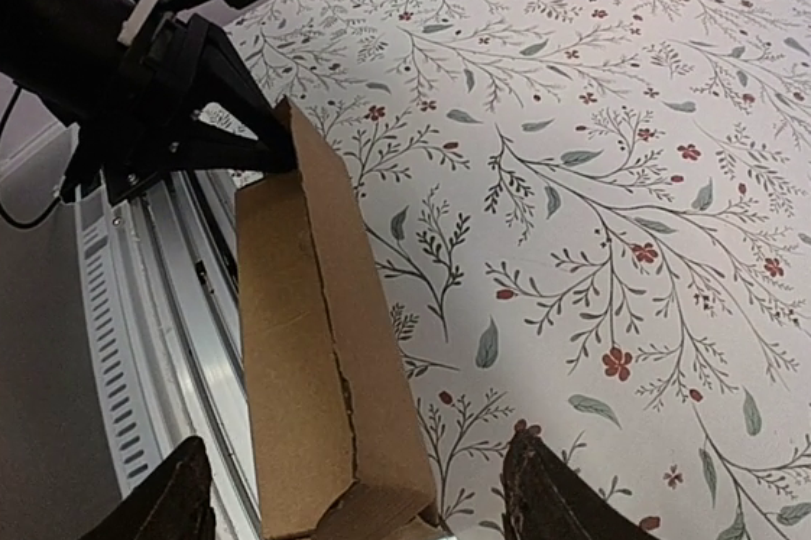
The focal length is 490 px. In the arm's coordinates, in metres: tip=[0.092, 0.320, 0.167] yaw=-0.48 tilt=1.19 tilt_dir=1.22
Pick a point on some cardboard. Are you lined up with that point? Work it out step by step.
Cardboard: at (372, 497)
Going straight down, the gripper lands at: (420, 498)
Error right in the image ≈ -0.011 m
Error up in the image ≈ 0.000 m
Image right, in the arm's axes = (cos(yaw), sin(yaw)) = (cos(-0.48), sin(-0.48)) = (0.887, -0.462)
Image up, in the arm's axes = (-sin(yaw), cos(yaw)) = (0.462, 0.887)
Move = error right × image right + error up × image up = -0.011 × (0.887, -0.462) + 0.000 × (0.462, 0.887) = (-0.010, 0.005) m
New position = tip + move = (0.092, 0.320) + (-0.010, 0.005) = (0.082, 0.325) m
Length of the move = √((-0.010)² + 0.005²) = 0.011 m
Lined up (within 0.02 m)? 0.011 < 0.02, so yes
